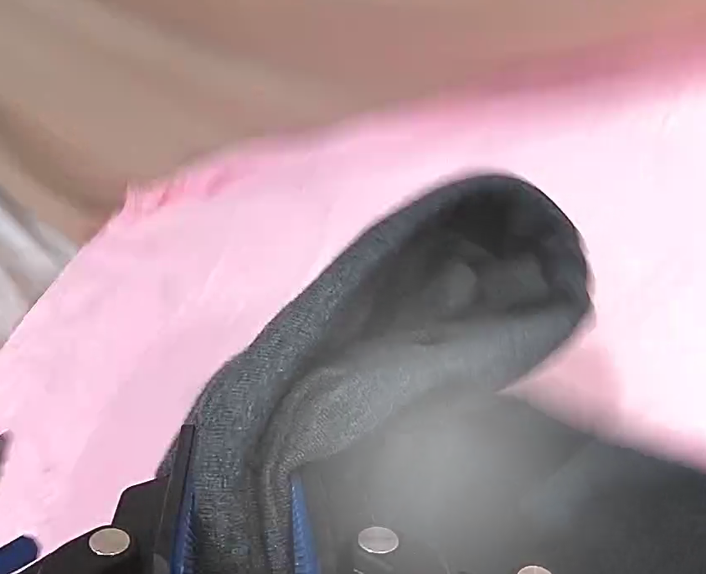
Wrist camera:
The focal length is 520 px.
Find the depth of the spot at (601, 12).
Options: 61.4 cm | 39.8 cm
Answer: 39.8 cm
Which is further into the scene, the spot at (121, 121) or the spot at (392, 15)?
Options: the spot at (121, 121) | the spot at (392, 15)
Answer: the spot at (121, 121)
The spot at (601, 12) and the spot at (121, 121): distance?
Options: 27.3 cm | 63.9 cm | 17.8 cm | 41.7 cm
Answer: 63.9 cm
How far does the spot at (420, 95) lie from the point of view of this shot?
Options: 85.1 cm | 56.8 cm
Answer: 56.8 cm
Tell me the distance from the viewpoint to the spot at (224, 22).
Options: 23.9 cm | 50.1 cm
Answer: 50.1 cm
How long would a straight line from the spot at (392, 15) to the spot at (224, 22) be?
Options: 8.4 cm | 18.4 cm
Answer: 18.4 cm
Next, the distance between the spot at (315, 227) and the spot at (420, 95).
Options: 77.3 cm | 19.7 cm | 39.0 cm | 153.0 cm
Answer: 19.7 cm
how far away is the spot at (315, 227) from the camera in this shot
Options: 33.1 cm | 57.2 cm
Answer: 57.2 cm
